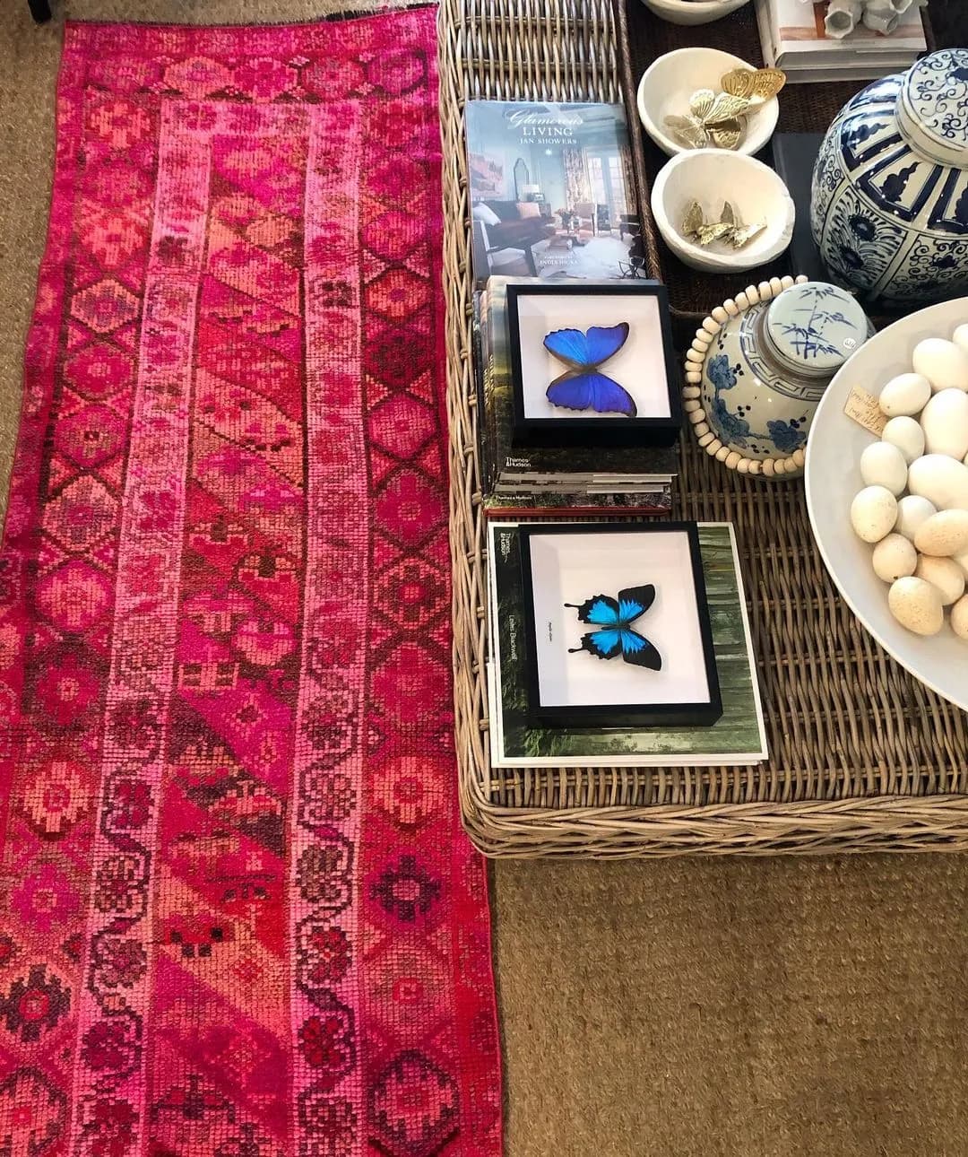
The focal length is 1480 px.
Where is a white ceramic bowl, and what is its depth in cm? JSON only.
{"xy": [680, 88], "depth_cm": 177.0}
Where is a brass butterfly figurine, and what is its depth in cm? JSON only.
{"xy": [725, 108], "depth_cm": 171.9}
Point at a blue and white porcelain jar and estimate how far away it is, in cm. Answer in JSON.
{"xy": [777, 369], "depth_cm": 150.5}
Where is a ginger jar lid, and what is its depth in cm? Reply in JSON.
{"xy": [815, 327], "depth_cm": 148.5}
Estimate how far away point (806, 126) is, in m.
1.784
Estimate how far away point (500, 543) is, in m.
1.558
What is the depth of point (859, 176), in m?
1.498
